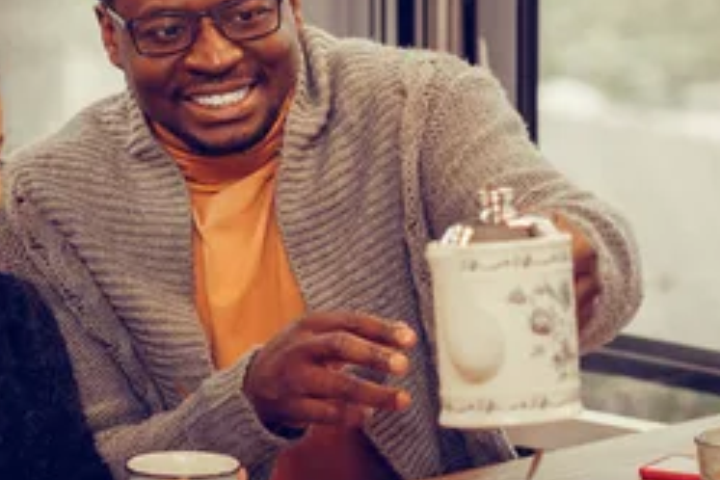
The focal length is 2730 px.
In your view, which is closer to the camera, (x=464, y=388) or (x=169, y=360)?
(x=464, y=388)

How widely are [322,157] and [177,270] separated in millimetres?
211

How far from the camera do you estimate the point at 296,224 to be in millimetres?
3022

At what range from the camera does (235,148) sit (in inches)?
118

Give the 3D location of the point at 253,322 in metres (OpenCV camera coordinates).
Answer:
(-0.12, 0.09, 3.03)

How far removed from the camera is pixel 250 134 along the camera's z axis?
2.98 m

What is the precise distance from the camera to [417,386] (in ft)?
10.0

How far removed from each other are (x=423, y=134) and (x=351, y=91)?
0.10 m

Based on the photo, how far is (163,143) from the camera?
3.04 metres

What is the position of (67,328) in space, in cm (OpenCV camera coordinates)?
(-32, 10, 295)

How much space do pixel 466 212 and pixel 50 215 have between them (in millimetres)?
461

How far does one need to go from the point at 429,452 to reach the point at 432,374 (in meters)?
0.09

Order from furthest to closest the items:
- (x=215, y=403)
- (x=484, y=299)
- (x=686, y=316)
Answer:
(x=686, y=316), (x=215, y=403), (x=484, y=299)

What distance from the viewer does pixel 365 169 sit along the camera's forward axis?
308cm

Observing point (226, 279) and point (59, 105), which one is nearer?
point (226, 279)

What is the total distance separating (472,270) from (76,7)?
7.01ft

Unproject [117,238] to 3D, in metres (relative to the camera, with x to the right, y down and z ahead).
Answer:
(-0.27, 0.00, 3.00)

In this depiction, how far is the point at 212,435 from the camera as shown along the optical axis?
2.68 metres

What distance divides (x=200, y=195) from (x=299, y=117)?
148mm

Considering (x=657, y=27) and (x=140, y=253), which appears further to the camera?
(x=657, y=27)

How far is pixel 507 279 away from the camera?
2.10m

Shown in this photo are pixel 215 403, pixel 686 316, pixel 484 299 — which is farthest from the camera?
pixel 686 316

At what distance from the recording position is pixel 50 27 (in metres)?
4.11
